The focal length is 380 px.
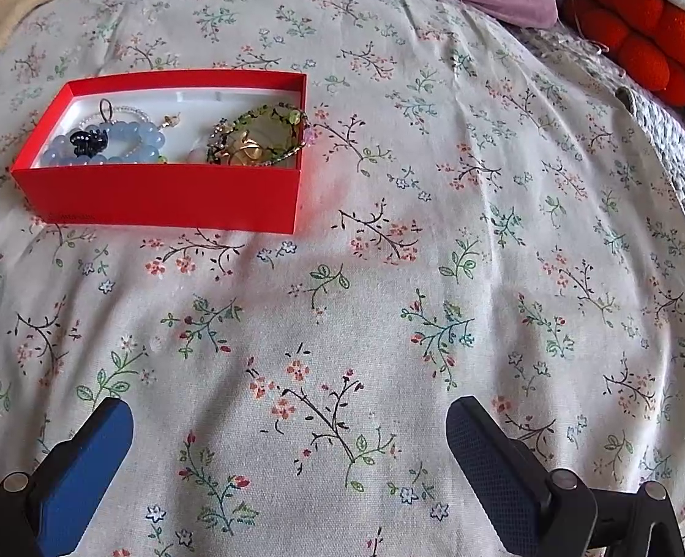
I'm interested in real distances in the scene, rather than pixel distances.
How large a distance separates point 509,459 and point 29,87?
1.603 ft

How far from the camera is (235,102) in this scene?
22.7 cm

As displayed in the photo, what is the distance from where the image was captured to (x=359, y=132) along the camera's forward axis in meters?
0.28

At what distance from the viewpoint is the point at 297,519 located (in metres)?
0.14

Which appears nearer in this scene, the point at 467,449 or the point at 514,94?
the point at 467,449

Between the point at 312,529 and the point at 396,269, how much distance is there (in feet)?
0.48

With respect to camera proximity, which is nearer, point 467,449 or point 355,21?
point 467,449

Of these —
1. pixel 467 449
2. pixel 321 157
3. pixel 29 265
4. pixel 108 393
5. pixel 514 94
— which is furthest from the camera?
pixel 514 94

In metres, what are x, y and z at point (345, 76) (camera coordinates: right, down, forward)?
(0.008, -0.185, 0.312)

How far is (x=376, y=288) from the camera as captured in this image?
0.21 meters

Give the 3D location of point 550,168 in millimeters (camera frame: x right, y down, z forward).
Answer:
(194, -101, 299)

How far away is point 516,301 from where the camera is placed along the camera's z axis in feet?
0.75

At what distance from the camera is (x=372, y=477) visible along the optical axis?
0.531 ft

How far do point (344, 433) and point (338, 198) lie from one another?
0.15 meters

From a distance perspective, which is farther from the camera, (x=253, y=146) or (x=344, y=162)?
(x=344, y=162)

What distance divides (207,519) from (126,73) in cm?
27.8

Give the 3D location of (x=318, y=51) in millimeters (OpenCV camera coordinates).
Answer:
(-17, -220, 318)

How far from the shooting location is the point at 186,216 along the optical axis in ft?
0.68

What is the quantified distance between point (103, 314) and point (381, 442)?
163 millimetres

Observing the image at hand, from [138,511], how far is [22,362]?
10.9cm

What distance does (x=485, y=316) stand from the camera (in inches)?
8.57

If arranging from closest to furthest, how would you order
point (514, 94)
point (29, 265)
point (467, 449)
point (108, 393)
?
point (467, 449) < point (108, 393) < point (29, 265) < point (514, 94)

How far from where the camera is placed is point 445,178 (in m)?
0.27
